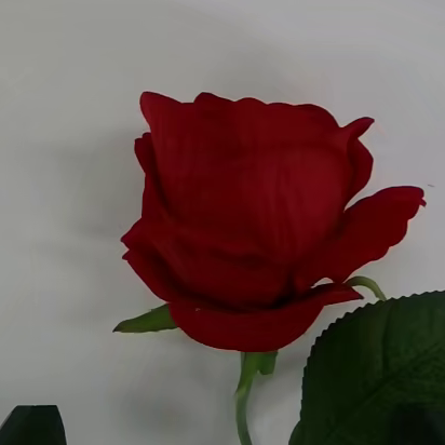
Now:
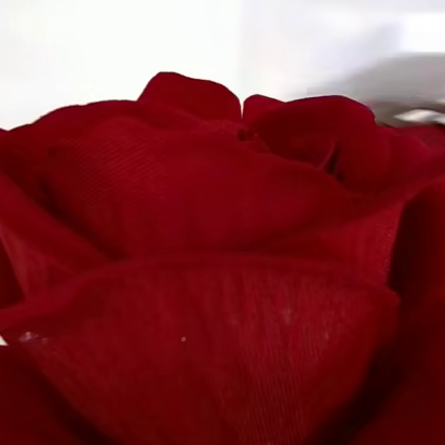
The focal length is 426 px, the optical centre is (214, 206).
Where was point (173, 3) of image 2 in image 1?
out of view
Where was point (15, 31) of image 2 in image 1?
out of view
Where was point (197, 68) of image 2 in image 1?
out of view
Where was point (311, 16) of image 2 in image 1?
out of view
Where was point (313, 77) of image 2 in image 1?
out of view
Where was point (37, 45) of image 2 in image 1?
out of view
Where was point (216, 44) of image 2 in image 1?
out of view
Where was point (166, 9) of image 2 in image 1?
out of view
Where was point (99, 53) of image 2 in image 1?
out of view
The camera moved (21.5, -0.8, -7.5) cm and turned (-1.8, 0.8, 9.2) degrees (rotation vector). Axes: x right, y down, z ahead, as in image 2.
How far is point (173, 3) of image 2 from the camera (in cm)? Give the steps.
In image 1: out of view, so can't triangulate
Estimated depth ≈ 25.6 cm
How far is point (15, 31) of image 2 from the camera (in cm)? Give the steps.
In image 1: out of view, so can't triangulate
Estimated depth ≈ 24.6 cm
